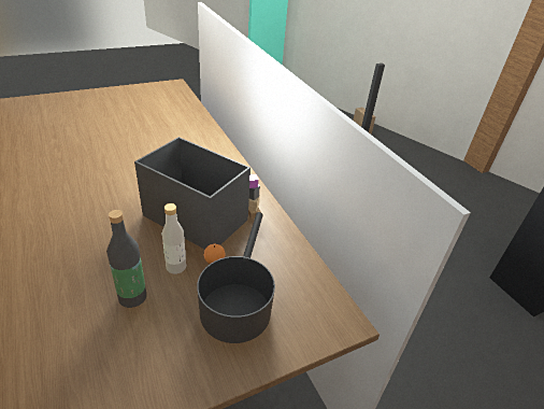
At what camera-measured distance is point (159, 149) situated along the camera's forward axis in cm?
134.5

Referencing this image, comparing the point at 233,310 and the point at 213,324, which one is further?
the point at 233,310

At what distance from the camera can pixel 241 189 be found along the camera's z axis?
1306 mm

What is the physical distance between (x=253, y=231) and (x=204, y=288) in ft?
0.690

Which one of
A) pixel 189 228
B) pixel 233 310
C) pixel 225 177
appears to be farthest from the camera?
pixel 225 177

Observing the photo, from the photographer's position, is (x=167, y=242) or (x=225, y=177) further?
(x=225, y=177)

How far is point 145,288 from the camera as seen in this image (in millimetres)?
1138

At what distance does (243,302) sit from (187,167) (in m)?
0.555

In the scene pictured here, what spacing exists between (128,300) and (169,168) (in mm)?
503

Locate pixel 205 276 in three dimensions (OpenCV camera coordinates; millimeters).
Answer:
(-181, 193, 1110)

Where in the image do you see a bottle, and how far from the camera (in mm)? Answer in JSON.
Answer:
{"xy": [125, 264], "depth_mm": 1015}

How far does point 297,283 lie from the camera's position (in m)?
1.230

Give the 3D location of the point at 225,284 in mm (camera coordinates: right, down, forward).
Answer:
(-139, 232, 1195)

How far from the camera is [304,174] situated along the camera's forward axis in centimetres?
151.6

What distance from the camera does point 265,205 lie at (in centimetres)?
150.9

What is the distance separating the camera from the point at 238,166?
51.97 inches

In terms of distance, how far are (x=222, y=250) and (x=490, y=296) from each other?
1.862 m

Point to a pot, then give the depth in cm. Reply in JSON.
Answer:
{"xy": [237, 295], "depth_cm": 117.4}

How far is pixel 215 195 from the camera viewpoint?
118.1 centimetres
